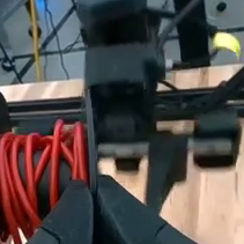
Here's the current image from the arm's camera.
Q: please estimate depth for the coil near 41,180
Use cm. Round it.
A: 12 cm
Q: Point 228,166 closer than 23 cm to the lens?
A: no
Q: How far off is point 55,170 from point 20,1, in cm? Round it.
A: 317 cm
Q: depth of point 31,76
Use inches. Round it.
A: 107 in
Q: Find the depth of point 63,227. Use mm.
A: 72 mm
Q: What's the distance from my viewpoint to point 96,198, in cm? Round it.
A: 9 cm
